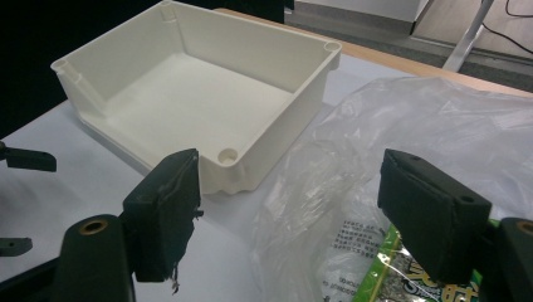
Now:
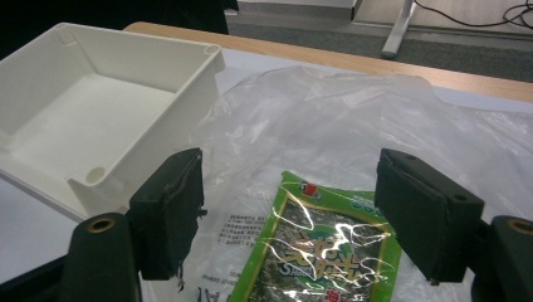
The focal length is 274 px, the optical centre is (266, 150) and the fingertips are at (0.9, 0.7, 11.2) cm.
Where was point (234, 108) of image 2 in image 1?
[362, 110]
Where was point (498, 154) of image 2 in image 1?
out of view
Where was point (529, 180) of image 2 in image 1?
out of view
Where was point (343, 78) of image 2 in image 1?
[494, 97]
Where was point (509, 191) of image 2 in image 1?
out of view
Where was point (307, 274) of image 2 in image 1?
[432, 297]
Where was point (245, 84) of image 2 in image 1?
[375, 88]
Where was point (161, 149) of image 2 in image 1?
[276, 139]
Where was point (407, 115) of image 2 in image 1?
out of view
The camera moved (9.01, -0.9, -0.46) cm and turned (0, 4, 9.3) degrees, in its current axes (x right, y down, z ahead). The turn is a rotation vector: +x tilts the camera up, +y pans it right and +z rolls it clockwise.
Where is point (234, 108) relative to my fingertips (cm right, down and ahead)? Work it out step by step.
Same point in image 1: (362, 110)
Lens distortion: small
Corrected for the turn = (362, 110) rotated by (0, -4, -9.3) degrees = (334, 98)
Parallax in x = 334 - 234 = 100 px
Pixels from centre = 334 - 266 = 68 px
Depth = (focal length × move right - pixels from centre × move ahead) / parallax = (274 × 9.01 - 68 × (-0.46)) / 100 = (2468.74 - (-31.28)) / 100 = 2500.02 / 100 = 25.0 cm
Right of the camera = (x - centre x) × depth / focal length = (234 - 266) × 25.0 / 274 = -2.9 cm
Down from the camera = (y - centre y) × depth / focal length = (108 - 150) × 25.0 / 274 = -3.8 cm
Offset = (right, down, depth) - fingertips = (-2.9, -3.8, 25.0) - (0.9, 0.7, 11.2) = (-3.8, -4.5, 13.8) cm
Would closing now pinch that exact spot? no
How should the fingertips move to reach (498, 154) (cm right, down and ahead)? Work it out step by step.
Same point in image 1: out of view, so can't triangulate
Depth by eye ≈ 20.9 cm
Right of the camera ≈ 17.9 cm
Down from the camera ≈ 0.3 cm
Offset = (right, down, depth) - fingertips = (17.9, 0.3, 20.9) - (0.9, 0.7, 11.2) = (17.0, -0.4, 9.7) cm
Would closing now pinch that exact spot? no
